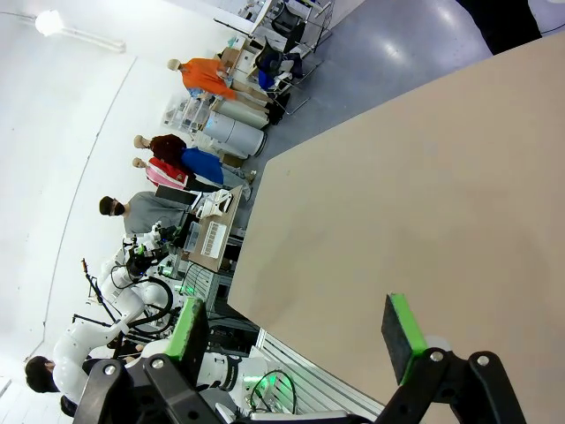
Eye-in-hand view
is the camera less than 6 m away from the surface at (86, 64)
yes
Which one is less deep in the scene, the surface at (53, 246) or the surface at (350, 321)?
surface at (350, 321)
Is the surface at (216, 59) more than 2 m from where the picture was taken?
yes
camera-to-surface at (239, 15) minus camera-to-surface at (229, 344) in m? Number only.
1.22
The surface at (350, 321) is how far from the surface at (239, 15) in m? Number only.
4.26
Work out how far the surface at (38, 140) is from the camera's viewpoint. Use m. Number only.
3.26
